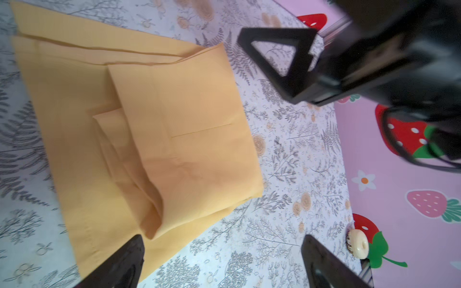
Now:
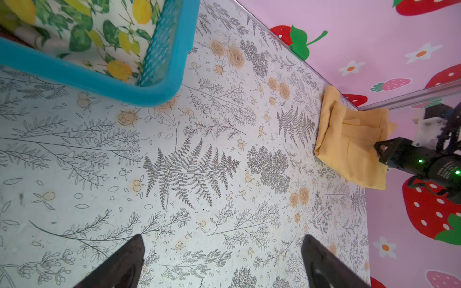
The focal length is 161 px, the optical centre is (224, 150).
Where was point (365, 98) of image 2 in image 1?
[324, 17]
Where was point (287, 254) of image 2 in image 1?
[243, 222]
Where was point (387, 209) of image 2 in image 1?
[362, 140]
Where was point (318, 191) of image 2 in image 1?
[277, 137]
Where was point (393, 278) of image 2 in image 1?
[375, 209]
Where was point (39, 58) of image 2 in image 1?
moved
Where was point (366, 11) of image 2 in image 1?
out of view
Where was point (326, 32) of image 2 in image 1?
out of view
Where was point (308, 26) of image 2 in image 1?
out of view
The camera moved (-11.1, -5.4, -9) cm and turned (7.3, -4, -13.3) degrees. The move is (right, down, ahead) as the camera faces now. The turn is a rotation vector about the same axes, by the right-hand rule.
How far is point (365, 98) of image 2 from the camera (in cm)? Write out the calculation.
Match in image 1: (324, 17)
Lens distortion: small, but non-square pixels can throw off triangulation
Depth by eye ≈ 60.2 cm
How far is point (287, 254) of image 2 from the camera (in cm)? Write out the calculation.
Match in image 1: (243, 222)
Lens distortion: small, but non-square pixels can throw off triangulation
Depth by eye ≈ 33.1 cm
